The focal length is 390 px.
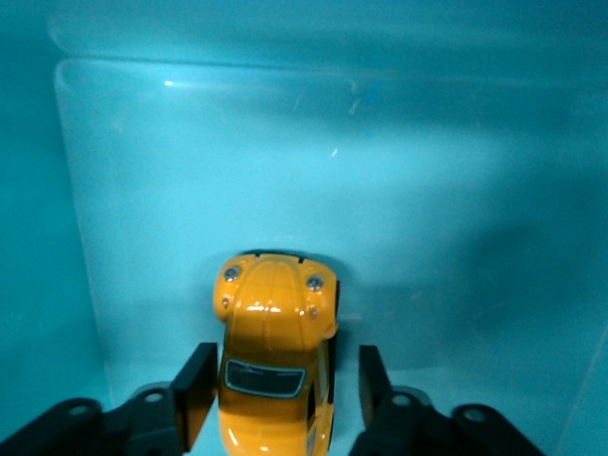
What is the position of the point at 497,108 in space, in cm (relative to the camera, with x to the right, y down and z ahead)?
(6.6, -4.1, 13.0)

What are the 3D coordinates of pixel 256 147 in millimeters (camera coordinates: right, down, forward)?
(-18, -30, 146)

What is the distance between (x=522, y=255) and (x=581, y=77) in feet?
0.211

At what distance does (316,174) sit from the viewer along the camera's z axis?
0.146 m

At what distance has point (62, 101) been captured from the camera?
0.153m

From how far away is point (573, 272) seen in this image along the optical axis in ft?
0.471

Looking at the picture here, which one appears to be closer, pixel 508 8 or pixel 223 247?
pixel 508 8

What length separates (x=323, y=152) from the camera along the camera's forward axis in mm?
142

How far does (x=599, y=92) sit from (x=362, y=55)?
0.079 metres

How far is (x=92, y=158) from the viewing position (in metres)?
0.160

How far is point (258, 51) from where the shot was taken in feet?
0.439

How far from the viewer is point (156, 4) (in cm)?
12.4

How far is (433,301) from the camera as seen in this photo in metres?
0.159

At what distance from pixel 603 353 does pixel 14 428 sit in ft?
0.787

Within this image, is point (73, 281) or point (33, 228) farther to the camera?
point (73, 281)

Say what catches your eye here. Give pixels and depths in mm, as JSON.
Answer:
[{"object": "yellow beetle car", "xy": [273, 351], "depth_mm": 148}]

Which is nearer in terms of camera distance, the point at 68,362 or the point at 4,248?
the point at 4,248

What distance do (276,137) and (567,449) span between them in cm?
19.2
